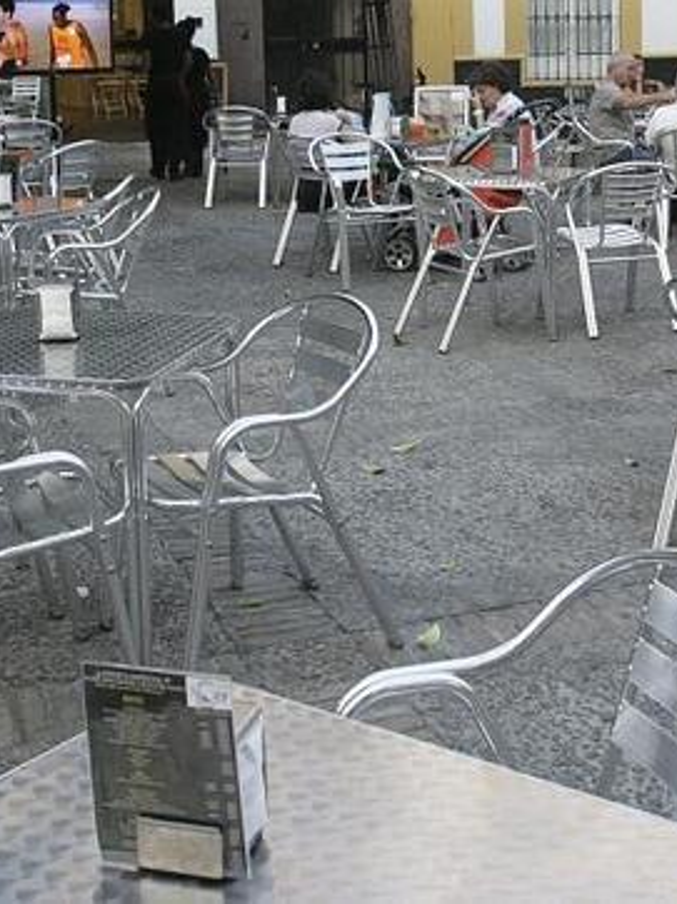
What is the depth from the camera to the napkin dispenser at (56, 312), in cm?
440.6
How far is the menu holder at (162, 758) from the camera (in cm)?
176.6
